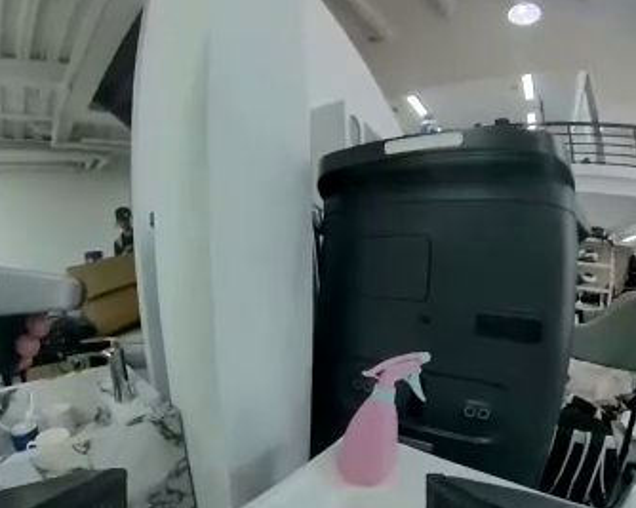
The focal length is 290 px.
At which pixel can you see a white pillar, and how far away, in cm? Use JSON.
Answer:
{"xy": [221, 227], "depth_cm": 43.6}

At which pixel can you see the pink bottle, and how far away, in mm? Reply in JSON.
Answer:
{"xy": [372, 417], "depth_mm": 359}

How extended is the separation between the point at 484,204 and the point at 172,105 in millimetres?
572

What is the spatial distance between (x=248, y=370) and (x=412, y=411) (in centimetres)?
33.8

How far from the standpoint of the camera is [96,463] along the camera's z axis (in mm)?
334

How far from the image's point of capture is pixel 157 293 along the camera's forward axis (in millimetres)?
1206

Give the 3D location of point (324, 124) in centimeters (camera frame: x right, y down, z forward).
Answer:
(5.7, -86.7, 196.4)

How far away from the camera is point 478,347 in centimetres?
47.0

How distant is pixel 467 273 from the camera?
1.613 ft

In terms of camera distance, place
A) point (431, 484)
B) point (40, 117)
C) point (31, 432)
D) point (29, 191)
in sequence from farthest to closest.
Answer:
point (29, 191)
point (40, 117)
point (31, 432)
point (431, 484)

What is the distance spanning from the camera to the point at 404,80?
5378 mm

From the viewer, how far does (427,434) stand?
48.4 cm

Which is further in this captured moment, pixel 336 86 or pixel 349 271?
pixel 336 86

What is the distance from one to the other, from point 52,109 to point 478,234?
3.631 meters

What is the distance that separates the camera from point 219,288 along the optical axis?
16.62 inches

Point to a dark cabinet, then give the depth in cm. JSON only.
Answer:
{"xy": [452, 284], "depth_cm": 50.2}

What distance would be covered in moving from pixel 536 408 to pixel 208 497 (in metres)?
0.686

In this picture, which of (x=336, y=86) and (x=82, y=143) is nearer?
(x=336, y=86)

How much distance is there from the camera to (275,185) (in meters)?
0.529

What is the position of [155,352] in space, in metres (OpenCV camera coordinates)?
(-0.765, 0.437, 1.160)
